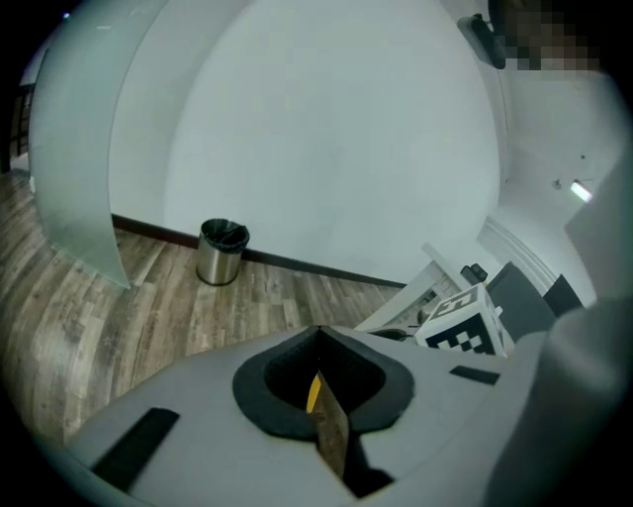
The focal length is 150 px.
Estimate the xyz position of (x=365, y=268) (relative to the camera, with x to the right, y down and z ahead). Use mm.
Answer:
(508, 181, 1550)

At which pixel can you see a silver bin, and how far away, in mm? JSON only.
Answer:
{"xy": [223, 252], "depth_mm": 632}

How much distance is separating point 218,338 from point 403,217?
1.567 meters

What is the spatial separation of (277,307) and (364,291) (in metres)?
1.043

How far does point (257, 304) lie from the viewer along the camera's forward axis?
0.804 metres

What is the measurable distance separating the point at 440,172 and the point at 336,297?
146.9 cm

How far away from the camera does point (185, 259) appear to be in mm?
723

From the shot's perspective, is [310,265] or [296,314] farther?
[310,265]

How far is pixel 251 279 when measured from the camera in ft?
3.006

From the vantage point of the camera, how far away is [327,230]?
1.086 metres

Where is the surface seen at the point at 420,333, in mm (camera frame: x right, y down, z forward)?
(91, 72, 108)

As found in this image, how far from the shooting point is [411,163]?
0.911 meters

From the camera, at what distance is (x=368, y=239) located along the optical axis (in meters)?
1.276

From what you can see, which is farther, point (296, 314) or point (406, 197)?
point (406, 197)

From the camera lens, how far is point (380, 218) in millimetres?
1158

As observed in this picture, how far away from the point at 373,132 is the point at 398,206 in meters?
0.630

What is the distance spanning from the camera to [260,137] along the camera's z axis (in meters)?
0.599

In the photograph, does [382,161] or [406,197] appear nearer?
[382,161]
